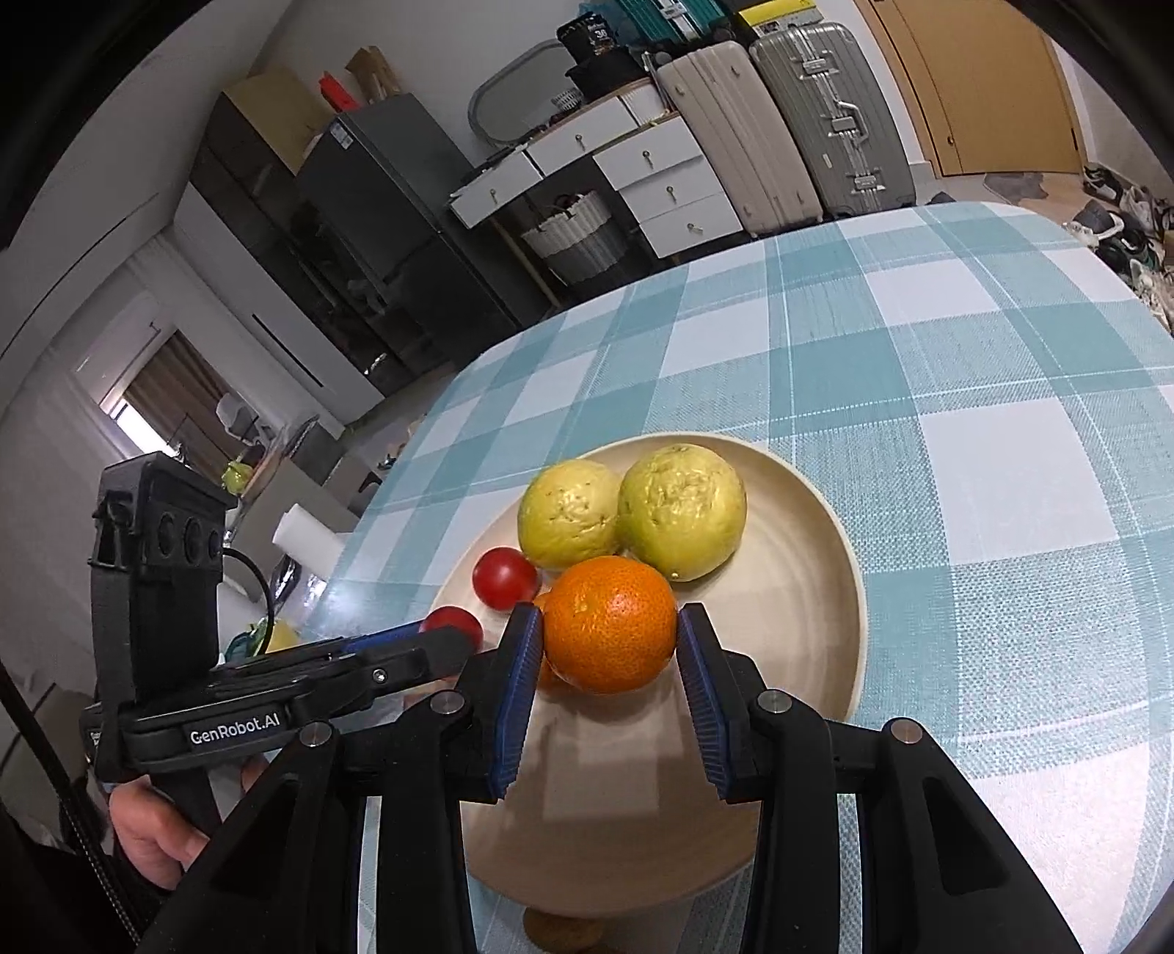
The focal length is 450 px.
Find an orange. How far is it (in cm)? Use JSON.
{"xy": [609, 623], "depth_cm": 11.3}
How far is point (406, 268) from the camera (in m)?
1.692
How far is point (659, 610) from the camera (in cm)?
11.8
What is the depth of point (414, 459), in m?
0.453
